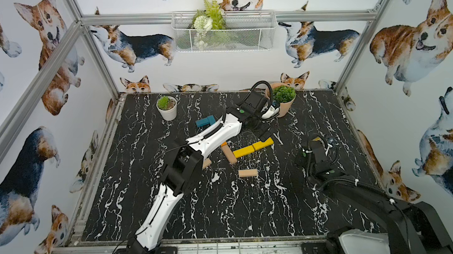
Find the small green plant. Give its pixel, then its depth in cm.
(163, 101), 105.3 cm
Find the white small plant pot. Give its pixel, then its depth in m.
(167, 106), 1.067 m
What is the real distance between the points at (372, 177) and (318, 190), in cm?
44.3
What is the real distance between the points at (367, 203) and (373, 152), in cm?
61.0
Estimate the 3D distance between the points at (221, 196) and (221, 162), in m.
0.15
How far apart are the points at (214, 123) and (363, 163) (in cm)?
71.3
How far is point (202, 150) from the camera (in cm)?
58.8
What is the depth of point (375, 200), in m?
0.51
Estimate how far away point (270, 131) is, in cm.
87.1
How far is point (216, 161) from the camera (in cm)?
98.4
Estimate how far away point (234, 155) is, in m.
0.99
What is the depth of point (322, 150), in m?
0.69
